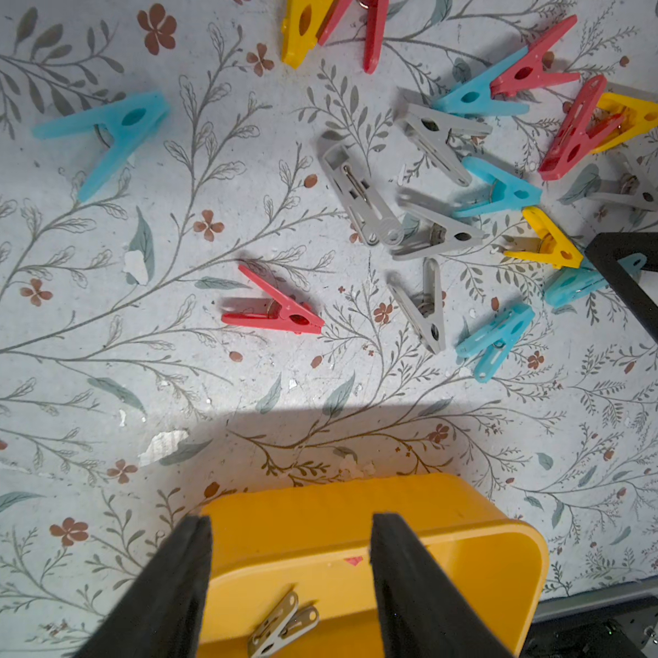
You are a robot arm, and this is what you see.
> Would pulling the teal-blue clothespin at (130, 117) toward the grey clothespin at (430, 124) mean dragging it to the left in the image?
No
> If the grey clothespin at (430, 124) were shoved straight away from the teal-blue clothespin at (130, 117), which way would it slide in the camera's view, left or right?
Right
